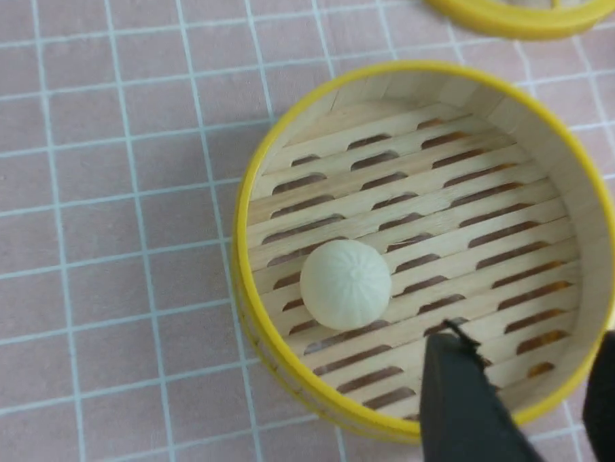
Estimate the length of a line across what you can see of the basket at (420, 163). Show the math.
Actual size ≈ 20.9 cm
Edges: (234, 281), (614, 215)
Size in pixels = √((614 − 234)² + (281 − 215)²) = 386 px
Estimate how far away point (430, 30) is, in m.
0.436
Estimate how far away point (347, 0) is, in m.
0.434
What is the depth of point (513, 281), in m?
0.357
